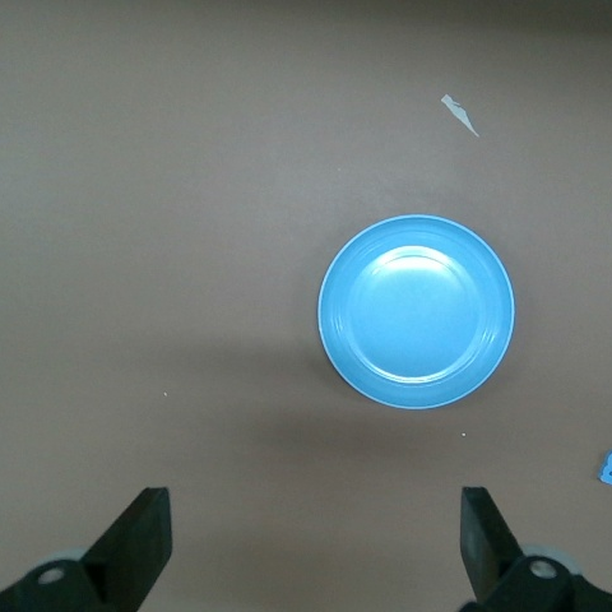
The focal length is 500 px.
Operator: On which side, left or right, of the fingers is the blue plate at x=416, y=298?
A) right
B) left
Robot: A
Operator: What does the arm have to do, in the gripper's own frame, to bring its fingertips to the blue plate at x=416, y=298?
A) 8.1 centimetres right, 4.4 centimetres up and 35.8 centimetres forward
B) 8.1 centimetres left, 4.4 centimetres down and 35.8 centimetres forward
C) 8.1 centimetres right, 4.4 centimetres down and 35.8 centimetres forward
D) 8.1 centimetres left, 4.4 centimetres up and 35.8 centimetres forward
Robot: A
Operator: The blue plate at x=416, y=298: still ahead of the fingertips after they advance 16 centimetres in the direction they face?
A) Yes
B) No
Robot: A
